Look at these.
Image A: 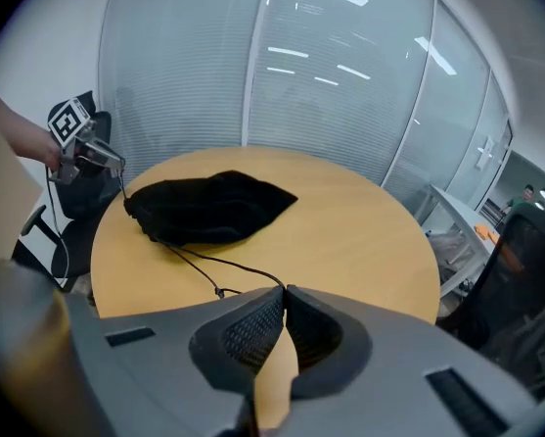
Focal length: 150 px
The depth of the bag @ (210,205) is 12 inches.
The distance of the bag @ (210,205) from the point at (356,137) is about 38 inches.
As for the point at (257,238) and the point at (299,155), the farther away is the point at (299,155).
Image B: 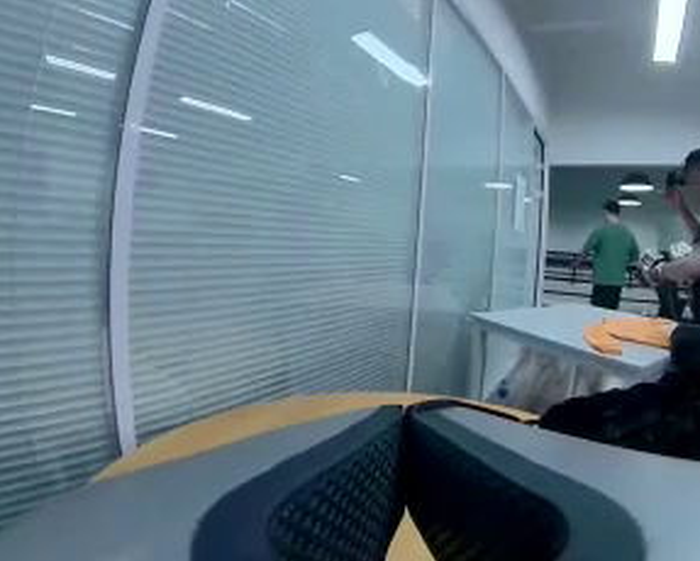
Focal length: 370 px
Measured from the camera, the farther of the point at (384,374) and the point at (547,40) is the point at (547,40).
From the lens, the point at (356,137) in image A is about 31 inches away.
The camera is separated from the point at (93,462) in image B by 24 inches.
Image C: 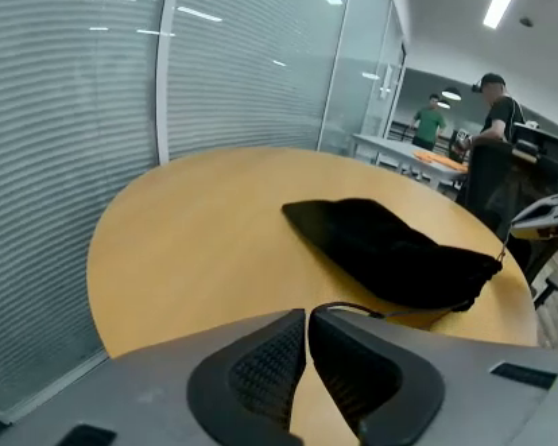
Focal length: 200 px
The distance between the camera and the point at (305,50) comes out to 33 inches.
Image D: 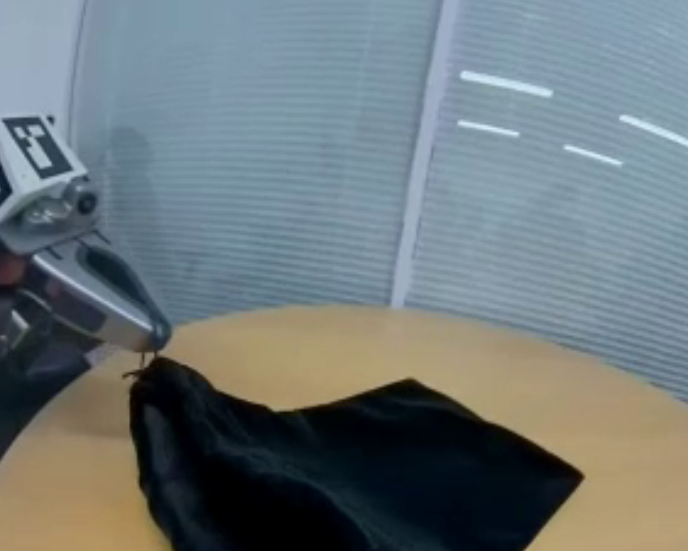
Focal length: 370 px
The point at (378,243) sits 35 inches from the camera.
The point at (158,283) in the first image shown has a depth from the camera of 7 inches.
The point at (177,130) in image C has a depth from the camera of 23 inches.
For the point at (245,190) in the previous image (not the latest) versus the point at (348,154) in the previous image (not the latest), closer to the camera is the point at (245,190) in the previous image (not the latest).
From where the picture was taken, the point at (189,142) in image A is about 32 inches away.
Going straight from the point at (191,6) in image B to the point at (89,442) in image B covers 34 inches.
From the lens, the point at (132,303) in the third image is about 8 inches away.
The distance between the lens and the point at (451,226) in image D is 33 inches.
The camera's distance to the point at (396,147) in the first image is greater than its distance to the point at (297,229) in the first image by 20 inches.
